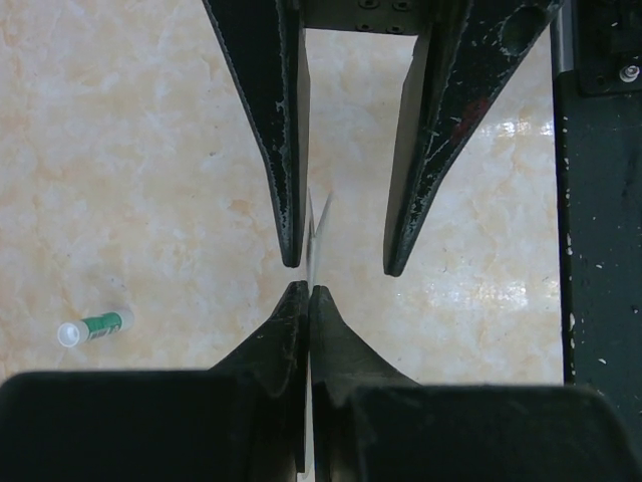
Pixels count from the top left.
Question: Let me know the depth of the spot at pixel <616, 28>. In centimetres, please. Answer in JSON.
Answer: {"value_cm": 35.1}

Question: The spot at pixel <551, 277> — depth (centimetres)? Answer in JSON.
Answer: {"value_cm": 36.8}

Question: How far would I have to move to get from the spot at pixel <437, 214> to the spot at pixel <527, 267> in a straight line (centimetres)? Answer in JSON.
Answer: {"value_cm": 8.6}

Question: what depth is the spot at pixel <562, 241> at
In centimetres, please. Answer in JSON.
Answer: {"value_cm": 37.0}

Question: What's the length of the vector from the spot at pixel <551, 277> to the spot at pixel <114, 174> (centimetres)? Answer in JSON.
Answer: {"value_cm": 41.3}

